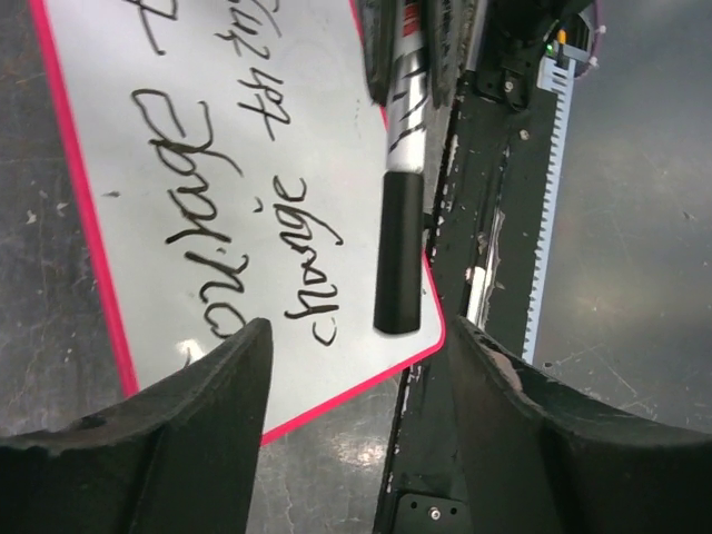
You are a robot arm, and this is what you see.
Work out whether the spot at (68, 439) or the spot at (497, 243) is the more distant one.
The spot at (497, 243).
Work out whether the spot at (353, 224) or the spot at (604, 225) is the more distant one.
The spot at (604, 225).
Work out whether the spot at (266, 392) or the spot at (366, 146) is the more distant one.
The spot at (366, 146).
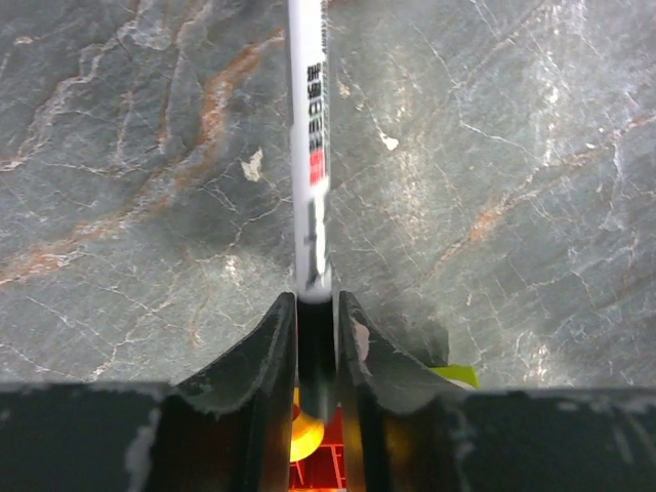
Work out whether the spot at (612, 240) or the spot at (265, 37) is the more distant one.
The spot at (612, 240).
Work out whether the spot at (220, 171) or the spot at (645, 417) is the more distant one.
The spot at (220, 171).
Work out whether the spot at (583, 301) or the spot at (403, 34) is the more distant one.
The spot at (583, 301).
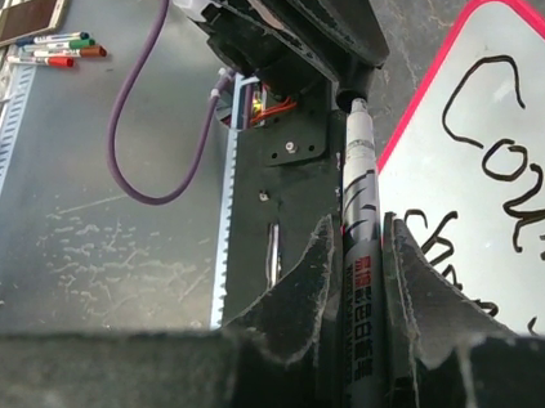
Work out whether the spot at (467, 258) or the spot at (97, 314) is the more distant one.
The spot at (97, 314).
Work out whether the spot at (439, 328) or the spot at (315, 129) is the more distant one.
The spot at (315, 129).
Work out whether the spot at (519, 223) or the spot at (204, 49) is the more distant one.
The spot at (204, 49).
